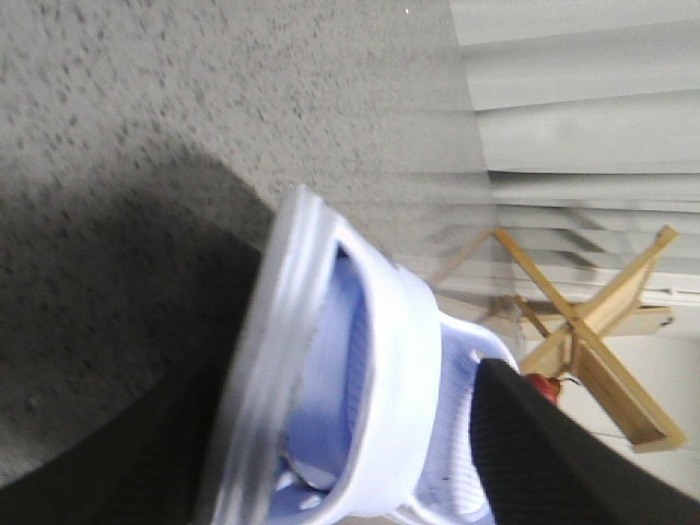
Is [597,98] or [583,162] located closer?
[597,98]

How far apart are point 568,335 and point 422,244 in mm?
478

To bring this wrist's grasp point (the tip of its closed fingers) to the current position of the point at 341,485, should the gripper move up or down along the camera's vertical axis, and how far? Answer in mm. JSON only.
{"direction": "down", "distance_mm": 17}

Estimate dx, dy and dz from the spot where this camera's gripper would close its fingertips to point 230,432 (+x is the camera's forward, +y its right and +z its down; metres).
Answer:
(-0.017, -0.022, 0.002)

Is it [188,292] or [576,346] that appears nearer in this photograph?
[188,292]

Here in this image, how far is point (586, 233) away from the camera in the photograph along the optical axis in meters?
1.058

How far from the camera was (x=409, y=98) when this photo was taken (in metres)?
0.416

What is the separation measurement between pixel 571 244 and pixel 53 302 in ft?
3.644

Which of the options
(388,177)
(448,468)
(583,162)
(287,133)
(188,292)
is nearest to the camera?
(448,468)

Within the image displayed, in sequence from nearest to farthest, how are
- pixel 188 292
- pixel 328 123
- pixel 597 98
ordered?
pixel 188 292 < pixel 328 123 < pixel 597 98

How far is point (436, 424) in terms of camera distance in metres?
0.161

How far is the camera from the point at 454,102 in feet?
1.876

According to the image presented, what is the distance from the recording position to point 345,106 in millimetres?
299

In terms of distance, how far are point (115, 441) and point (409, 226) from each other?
0.372 meters

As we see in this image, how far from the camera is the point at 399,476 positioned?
0.129 metres

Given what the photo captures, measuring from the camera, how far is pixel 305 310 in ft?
0.344

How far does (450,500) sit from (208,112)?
5.74 inches

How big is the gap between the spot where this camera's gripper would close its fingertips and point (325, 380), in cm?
2.5

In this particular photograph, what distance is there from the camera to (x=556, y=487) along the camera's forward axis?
7.8 centimetres

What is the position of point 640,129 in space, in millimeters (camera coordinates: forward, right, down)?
(691, 368, -141)

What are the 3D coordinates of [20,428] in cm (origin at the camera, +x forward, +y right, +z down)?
(12.9, -7.8, 4.4)

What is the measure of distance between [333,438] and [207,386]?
4.6 centimetres

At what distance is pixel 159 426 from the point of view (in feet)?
0.266

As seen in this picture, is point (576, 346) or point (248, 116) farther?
point (576, 346)

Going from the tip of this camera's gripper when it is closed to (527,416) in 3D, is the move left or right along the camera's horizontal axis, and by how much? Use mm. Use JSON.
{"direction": "right", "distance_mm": 30}

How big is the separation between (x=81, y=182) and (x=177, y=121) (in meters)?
0.042

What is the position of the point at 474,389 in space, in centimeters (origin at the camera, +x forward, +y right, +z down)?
(11.6, 2.6, 3.2)
